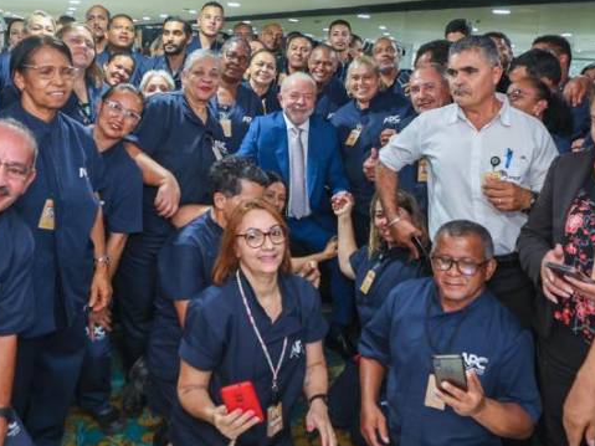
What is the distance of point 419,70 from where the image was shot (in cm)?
340

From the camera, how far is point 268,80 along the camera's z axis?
165 inches

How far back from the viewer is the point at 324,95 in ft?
16.0

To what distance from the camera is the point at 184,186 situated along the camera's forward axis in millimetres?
3242

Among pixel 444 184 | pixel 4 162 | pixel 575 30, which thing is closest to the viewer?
pixel 4 162

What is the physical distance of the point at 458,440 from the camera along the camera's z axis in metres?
2.10

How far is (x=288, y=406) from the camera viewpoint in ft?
7.40

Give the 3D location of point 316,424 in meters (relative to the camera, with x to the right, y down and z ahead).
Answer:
(0.06, 0.66, 2.10)

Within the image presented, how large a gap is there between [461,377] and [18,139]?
1.56 m

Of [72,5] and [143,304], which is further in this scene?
[72,5]

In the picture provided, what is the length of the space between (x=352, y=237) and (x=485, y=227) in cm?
99

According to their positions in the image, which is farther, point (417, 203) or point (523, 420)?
point (417, 203)

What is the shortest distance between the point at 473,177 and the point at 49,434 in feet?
6.65

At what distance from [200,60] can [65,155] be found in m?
1.17

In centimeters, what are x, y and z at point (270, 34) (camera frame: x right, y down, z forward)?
(-30, -206, 655)

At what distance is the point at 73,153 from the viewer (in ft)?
7.93

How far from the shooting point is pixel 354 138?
393 cm

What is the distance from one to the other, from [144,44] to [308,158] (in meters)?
10.4

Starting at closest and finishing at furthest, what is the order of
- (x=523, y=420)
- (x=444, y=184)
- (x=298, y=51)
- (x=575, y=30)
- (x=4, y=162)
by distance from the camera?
(x=4, y=162) < (x=523, y=420) < (x=444, y=184) < (x=298, y=51) < (x=575, y=30)

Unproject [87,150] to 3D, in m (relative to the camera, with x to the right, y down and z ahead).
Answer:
(-0.88, -0.30, 2.51)

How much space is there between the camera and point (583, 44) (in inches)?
323

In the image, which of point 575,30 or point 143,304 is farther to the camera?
point 575,30

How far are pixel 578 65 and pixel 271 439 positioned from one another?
26.1 feet
